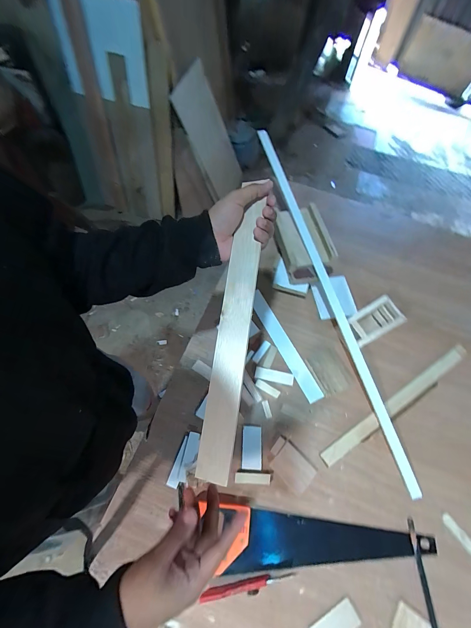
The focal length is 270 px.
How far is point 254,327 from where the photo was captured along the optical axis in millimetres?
739

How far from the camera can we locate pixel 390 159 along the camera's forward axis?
6.979ft

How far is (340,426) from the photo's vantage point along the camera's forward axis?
25.34 inches

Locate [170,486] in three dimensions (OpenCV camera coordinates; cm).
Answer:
(-14.0, 37.0, 58.1)

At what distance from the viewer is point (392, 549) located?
55.4 cm

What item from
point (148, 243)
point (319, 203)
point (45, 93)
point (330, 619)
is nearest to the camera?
point (148, 243)

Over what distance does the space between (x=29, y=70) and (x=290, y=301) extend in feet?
7.203

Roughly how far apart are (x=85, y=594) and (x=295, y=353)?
57.4 cm

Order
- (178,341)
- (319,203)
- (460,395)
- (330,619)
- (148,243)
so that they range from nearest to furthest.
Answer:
(148,243), (330,619), (460,395), (319,203), (178,341)

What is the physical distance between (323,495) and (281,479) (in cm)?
9.6

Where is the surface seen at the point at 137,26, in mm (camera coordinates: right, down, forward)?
(-456, -1340, 1265)

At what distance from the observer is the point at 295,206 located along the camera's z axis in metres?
0.806

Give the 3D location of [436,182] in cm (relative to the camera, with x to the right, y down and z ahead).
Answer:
(154.3, -100.8, 208.5)

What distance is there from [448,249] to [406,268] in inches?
8.28

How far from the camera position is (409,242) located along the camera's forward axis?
922 mm

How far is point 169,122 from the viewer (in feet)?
5.112

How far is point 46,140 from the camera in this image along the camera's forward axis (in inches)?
61.27

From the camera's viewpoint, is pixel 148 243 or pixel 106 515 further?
pixel 106 515

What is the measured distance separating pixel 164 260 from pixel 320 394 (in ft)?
1.653

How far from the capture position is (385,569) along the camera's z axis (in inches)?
21.17

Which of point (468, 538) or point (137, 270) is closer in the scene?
point (137, 270)

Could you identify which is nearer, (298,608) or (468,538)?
(298,608)

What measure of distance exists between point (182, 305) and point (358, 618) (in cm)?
138.8
